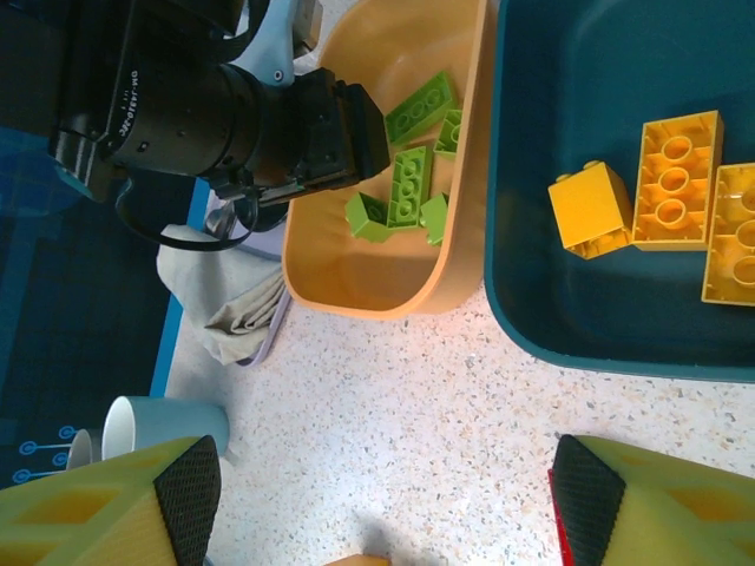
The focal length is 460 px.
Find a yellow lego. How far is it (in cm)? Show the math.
Position in the image: (588, 199)
Endpoints: (580, 172), (605, 252)
Size in pixels = √((605 − 580)² + (252 − 172)²) = 84 px
True size ≈ 4.5 cm
Distance from the camera = focal length × true size / size in pixels = 460 × 4.5 / 84 = 24.6 cm
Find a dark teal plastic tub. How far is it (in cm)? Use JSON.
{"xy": [591, 70], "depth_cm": 28.4}
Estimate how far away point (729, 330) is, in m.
0.214
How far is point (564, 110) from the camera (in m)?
0.291
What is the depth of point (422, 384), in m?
0.338
